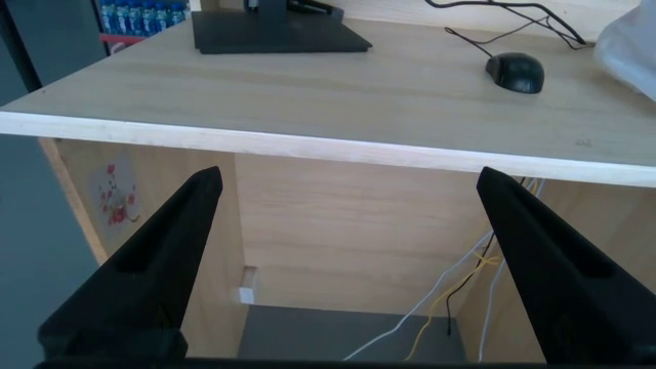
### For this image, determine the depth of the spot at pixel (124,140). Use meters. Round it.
around 0.25 meters

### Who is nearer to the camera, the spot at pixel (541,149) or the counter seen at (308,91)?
the spot at pixel (541,149)

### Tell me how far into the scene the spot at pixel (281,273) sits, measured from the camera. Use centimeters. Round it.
around 100 centimeters

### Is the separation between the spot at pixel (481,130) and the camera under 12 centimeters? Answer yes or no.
no

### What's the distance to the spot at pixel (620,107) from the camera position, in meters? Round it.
around 0.33 meters

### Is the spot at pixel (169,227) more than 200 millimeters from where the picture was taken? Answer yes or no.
no

